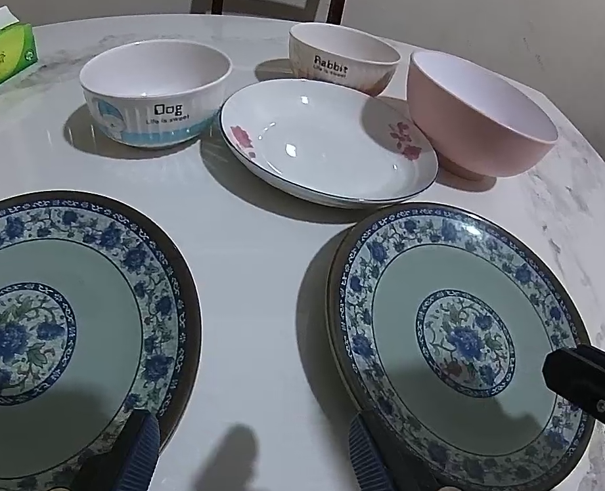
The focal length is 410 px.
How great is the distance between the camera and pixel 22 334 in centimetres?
16.7

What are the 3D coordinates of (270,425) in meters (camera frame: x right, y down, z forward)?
(-0.014, 0.083, 0.173)

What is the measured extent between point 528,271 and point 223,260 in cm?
21.6

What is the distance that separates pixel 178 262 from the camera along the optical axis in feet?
0.647

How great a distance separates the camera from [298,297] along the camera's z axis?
0.226 meters

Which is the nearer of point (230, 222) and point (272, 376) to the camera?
point (272, 376)

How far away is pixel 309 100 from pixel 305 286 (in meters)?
0.198

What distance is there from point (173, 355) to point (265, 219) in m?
0.119

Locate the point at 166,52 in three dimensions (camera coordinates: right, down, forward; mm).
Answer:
(-109, -171, 307)

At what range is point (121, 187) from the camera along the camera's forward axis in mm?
259

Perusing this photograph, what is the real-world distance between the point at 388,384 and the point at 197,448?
9.8cm

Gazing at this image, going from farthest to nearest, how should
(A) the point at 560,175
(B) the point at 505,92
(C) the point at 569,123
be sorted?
(C) the point at 569,123 > (A) the point at 560,175 > (B) the point at 505,92

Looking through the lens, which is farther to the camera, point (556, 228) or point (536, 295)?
point (556, 228)

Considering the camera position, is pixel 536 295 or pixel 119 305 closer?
pixel 119 305

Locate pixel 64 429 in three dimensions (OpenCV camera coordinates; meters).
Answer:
(-0.105, 0.079, 0.142)

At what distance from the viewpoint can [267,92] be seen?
0.334 metres

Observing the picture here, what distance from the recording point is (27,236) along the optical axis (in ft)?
0.666

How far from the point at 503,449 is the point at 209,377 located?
162 mm

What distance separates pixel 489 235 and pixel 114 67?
317mm

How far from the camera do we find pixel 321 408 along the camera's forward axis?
0.184m

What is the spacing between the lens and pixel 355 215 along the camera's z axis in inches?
11.13

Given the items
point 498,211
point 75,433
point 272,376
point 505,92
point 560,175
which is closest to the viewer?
point 75,433

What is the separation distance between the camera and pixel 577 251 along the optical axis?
33.7cm
